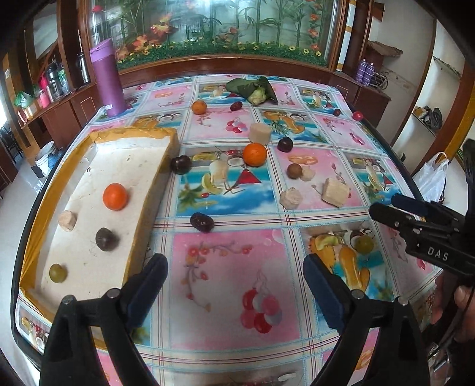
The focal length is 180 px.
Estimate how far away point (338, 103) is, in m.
0.436
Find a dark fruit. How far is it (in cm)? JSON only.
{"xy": [180, 165], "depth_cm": 23.4}
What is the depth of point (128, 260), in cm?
13.7
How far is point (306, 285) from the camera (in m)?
0.166
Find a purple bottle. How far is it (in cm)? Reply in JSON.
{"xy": [114, 97], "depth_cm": 33.0}
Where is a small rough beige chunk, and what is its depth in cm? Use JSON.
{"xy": [335, 192], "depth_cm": 21.0}
